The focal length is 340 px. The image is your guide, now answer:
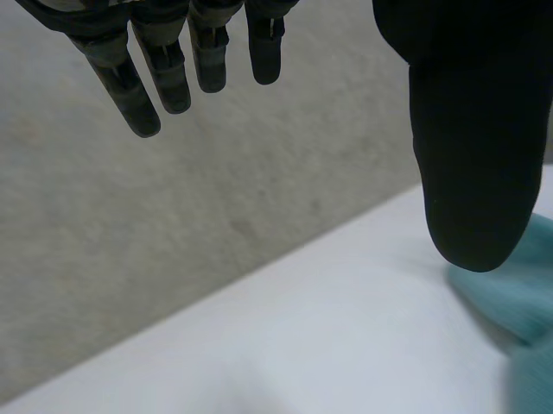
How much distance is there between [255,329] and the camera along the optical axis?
0.532 m

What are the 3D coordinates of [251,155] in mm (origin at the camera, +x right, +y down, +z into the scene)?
(-56, -115, 718)

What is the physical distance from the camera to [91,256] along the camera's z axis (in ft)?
2.003

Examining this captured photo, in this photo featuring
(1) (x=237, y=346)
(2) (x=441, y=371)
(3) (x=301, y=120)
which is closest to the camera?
(2) (x=441, y=371)

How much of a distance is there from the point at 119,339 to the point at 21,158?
0.365 m

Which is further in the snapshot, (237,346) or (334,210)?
(334,210)

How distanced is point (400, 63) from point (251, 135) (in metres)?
0.454

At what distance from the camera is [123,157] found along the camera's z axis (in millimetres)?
617

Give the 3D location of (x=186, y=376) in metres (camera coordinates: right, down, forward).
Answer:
(-0.129, 0.237, 0.479)

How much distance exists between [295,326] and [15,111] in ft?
1.849

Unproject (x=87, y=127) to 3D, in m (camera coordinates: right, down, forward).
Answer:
(-0.332, -0.145, 0.590)

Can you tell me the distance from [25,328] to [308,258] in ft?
1.730

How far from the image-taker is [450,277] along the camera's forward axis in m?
0.474

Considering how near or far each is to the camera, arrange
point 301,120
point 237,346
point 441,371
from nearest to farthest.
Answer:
point 441,371 → point 237,346 → point 301,120

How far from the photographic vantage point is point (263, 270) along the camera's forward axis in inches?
28.84

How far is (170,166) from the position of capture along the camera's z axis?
0.653 m

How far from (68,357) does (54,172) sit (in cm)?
33.5

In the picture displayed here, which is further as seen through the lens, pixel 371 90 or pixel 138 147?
pixel 371 90

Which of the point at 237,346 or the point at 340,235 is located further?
the point at 340,235

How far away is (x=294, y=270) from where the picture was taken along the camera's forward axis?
68.3 centimetres

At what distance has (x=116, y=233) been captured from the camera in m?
0.624

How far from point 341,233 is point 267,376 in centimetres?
42.0

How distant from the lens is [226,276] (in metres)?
0.720
